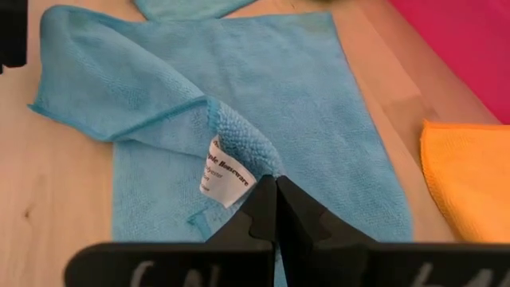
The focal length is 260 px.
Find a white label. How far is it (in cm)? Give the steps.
Position in the image: (225, 175)
Endpoints: (206, 159), (240, 198)
Size in pixels = sqrt((240 - 206)**2 + (198 - 159)**2) = 52 px
Actual size ~ 2.6 cm
Depth = focal length * actual size / size in pixels = 260 * 2.6 / 52 = 13.0 cm
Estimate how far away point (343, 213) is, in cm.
18.9
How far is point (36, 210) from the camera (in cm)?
18.5
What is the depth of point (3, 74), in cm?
23.7
